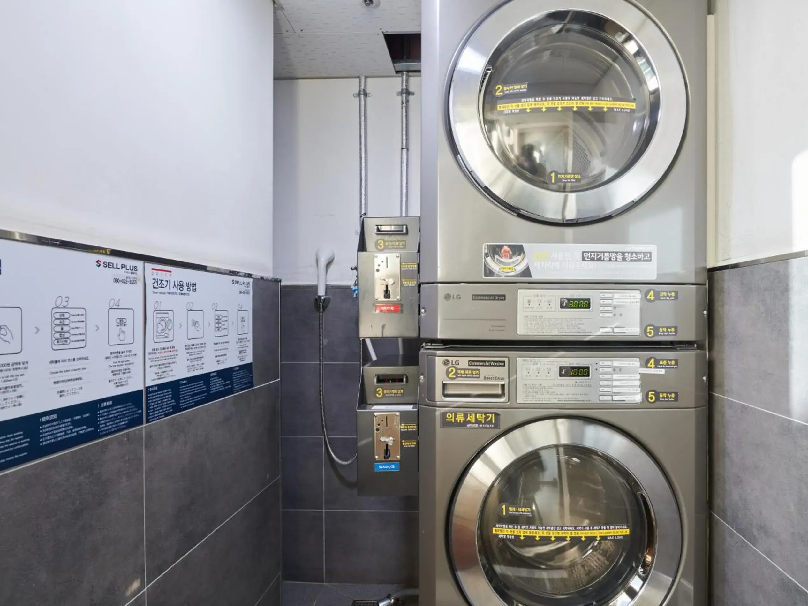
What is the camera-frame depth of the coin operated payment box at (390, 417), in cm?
114.9
